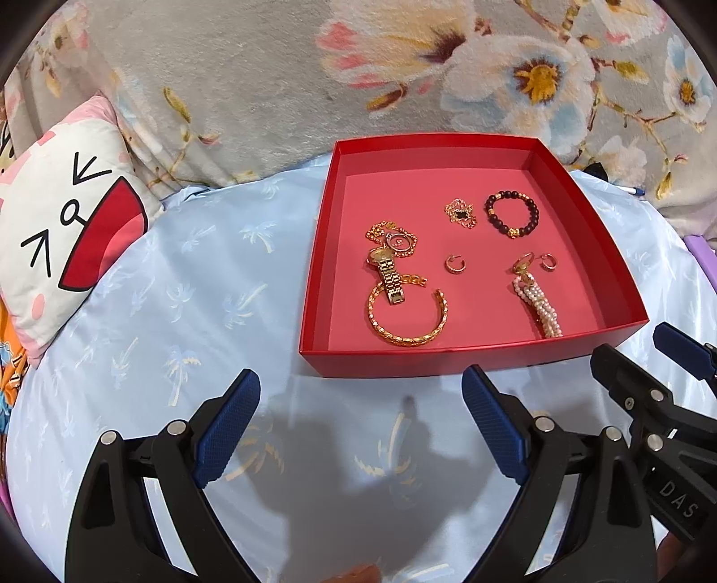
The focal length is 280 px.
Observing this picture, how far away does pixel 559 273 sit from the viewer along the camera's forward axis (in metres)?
0.20

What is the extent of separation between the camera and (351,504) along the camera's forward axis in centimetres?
12.5

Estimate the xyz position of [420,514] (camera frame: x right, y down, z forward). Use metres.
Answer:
(0.035, 0.127, 0.116)

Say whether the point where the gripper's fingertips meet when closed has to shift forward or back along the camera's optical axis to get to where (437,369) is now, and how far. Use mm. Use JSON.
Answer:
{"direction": "forward", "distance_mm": 30}

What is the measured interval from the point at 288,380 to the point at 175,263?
0.20 metres

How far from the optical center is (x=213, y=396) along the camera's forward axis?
17.6cm

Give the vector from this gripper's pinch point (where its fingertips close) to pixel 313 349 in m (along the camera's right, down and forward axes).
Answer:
(-0.027, 0.000, 0.030)

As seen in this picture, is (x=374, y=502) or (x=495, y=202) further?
(x=495, y=202)

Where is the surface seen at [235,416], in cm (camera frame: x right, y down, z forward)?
(-4.3, 4.4, 8.3)

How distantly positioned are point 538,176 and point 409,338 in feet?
0.83

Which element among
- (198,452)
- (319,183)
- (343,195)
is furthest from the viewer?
(319,183)

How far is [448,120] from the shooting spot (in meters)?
0.30

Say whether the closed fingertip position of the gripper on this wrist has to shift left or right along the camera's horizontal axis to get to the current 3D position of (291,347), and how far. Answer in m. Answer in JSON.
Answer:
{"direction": "left", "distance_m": 0.051}

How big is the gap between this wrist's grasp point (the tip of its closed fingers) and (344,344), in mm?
66

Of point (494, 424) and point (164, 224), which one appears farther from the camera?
point (164, 224)

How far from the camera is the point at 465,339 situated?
0.606 feet

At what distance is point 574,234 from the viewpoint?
20.7cm

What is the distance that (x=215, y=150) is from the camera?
1.113 feet

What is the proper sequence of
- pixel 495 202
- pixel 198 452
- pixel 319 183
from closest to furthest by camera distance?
pixel 198 452 → pixel 495 202 → pixel 319 183

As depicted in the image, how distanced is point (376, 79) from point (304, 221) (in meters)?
0.20

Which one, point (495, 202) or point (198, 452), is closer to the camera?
point (198, 452)

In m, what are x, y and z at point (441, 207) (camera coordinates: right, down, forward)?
(0.083, -0.084, 0.261)

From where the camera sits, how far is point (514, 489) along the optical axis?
0.12 meters

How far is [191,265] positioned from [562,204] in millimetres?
402

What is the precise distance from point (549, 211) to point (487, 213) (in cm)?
7.8

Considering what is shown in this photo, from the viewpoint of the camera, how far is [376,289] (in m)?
0.21

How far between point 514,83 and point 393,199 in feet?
0.74
